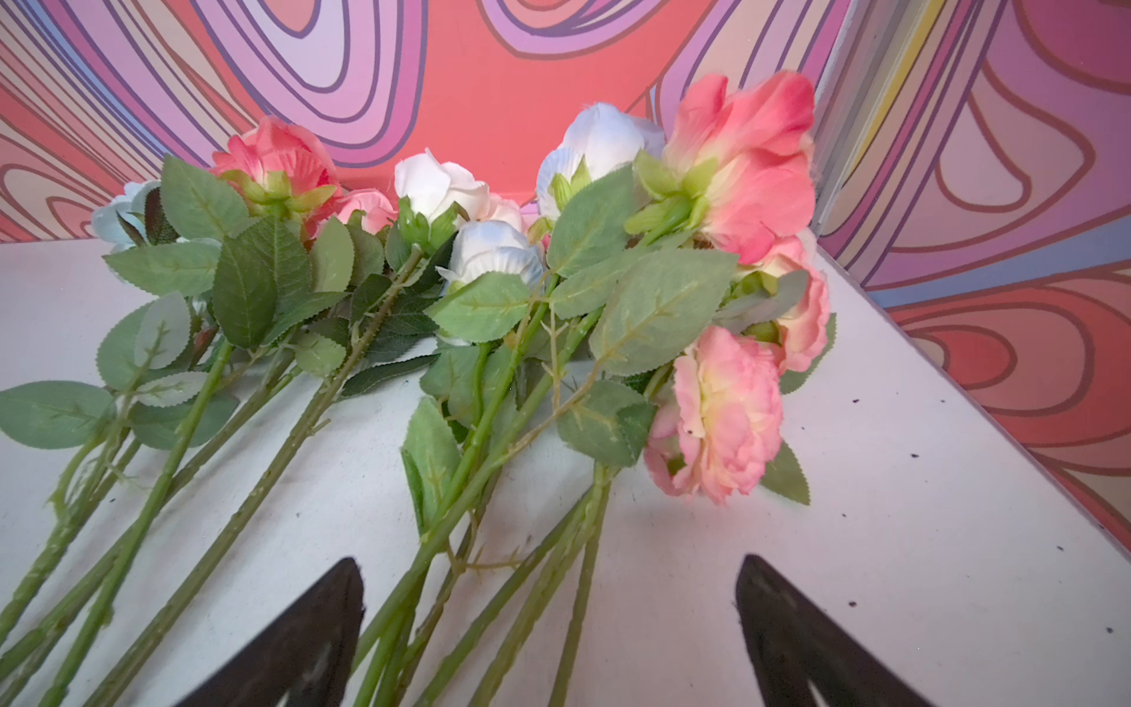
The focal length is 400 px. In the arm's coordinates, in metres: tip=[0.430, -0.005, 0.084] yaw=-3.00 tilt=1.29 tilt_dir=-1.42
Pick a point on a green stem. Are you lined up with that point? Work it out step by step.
Green stem: at (100, 610)
Spot straight below the gripper: (543, 657)
Error right in the picture ≈ -0.168 m
Error up in the picture ≈ 0.014 m
Picture right, in the arm's axes = (cos(yaw), sin(yaw)) = (cos(-3.00), sin(-3.00)) = (-0.990, -0.141)
Picture up, in the arm's axes = (-sin(yaw), cos(yaw)) = (0.141, -0.990)
Move = error right × picture right + error up × picture up = -0.168 × (-0.990, -0.141) + 0.014 × (0.141, -0.990) = (0.168, 0.010) m
Target = tip + move = (0.430, -0.005) + (0.168, 0.010) = (0.598, 0.005) m
Length of the move = √(0.168² + 0.010²) = 0.168 m
Lined up (within 0.02 m)? 0.168 ≥ 0.02, so no
